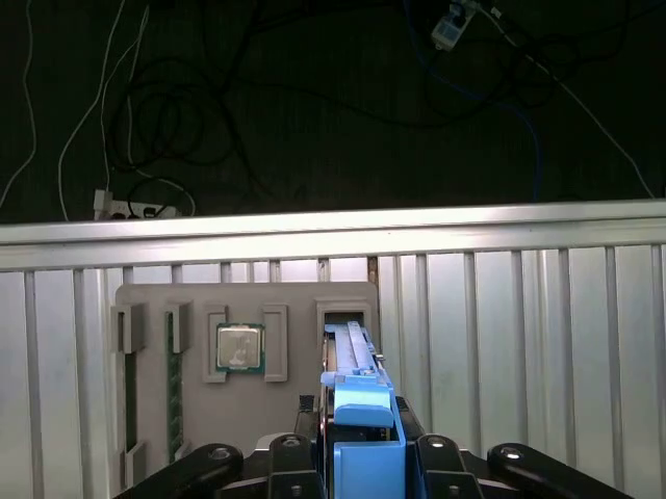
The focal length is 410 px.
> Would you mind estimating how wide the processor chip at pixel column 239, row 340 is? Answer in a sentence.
Measured across, the processor chip at pixel column 239, row 340 comes to 0.034 metres.
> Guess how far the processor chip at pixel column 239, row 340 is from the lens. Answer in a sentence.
Looking through the camera, the processor chip at pixel column 239, row 340 is about 0.313 metres away.
